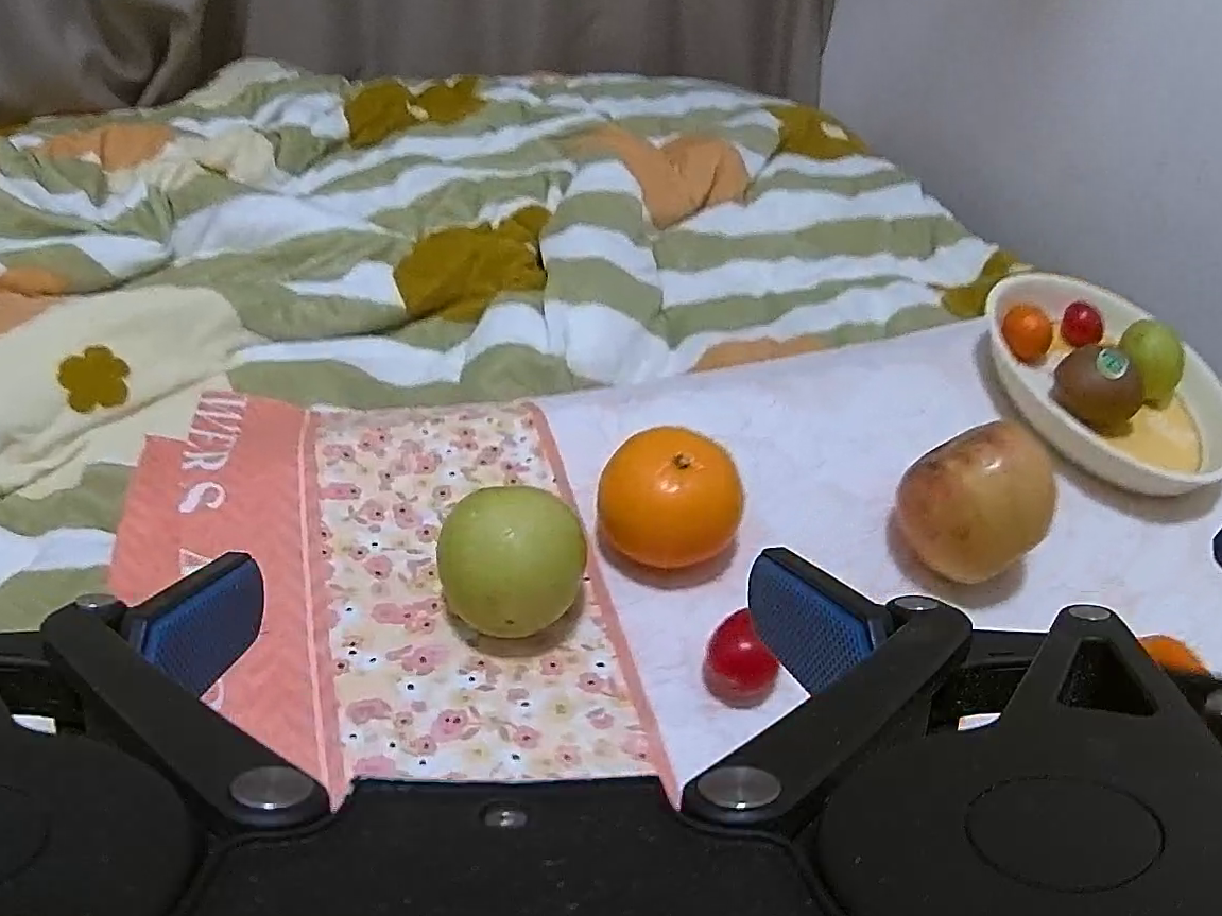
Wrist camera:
(1) What's the depth of the green apple in this frame?
Solution: 0.267 meters.
(2) i need the depth for the big orange
Solution: 0.291 meters.
(3) Determine whether the green apple is narrower than 0.09 meters.
Solution: Yep.
(4) Estimate, in the real 3D scene, the distance from the green apple at (511,560) to the big orange at (670,497).
Solution: 0.067 meters.
